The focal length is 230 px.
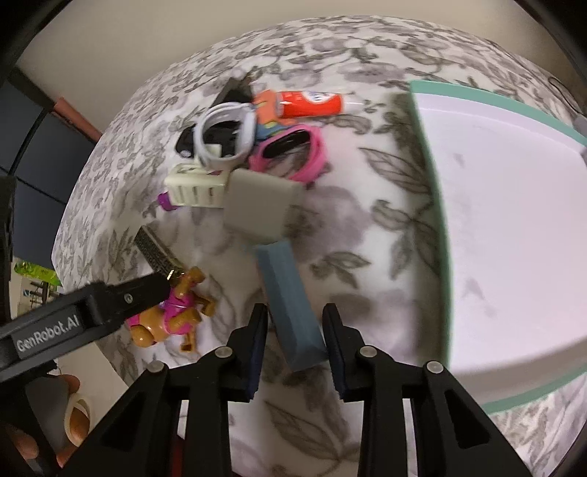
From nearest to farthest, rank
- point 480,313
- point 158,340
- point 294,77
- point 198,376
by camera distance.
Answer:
1. point 198,376
2. point 480,313
3. point 158,340
4. point 294,77

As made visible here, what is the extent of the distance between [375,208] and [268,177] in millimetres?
71

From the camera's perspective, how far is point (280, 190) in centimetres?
12.4

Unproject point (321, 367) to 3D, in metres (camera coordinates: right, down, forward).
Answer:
(0.017, 0.068, 0.120)

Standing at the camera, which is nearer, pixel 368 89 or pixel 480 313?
pixel 480 313

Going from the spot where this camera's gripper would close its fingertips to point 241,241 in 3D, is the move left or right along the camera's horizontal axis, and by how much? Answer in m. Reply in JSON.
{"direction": "left", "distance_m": 0.038}

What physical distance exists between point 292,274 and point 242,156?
10.0cm

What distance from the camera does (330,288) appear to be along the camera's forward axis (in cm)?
13.4

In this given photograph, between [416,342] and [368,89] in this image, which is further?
[368,89]

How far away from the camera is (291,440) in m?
0.109

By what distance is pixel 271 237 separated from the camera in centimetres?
13.2

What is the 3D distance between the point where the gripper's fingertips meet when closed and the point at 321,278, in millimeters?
28

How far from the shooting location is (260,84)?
22.3 centimetres

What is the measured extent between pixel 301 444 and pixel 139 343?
0.436 ft

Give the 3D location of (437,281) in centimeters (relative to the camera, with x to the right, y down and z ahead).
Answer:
(8.7, 1.8, 11.4)

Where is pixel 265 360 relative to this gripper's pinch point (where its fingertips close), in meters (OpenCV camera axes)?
(-0.018, 0.033, 0.002)

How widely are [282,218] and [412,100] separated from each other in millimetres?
135

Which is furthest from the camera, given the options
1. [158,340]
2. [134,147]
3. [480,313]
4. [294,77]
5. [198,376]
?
[134,147]

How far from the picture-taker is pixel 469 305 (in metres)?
0.101

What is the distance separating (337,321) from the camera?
0.319 ft

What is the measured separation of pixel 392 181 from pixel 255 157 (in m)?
0.104

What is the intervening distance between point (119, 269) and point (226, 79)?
11.82 inches

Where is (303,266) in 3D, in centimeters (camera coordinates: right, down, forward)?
(0.7, 0.9, 14.3)

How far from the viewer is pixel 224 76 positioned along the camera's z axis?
0.250 meters

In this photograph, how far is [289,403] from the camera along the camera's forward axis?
118mm

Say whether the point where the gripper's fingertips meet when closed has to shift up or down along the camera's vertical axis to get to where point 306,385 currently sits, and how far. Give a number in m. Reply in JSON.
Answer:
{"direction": "down", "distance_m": 0.045}

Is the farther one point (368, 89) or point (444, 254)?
point (368, 89)
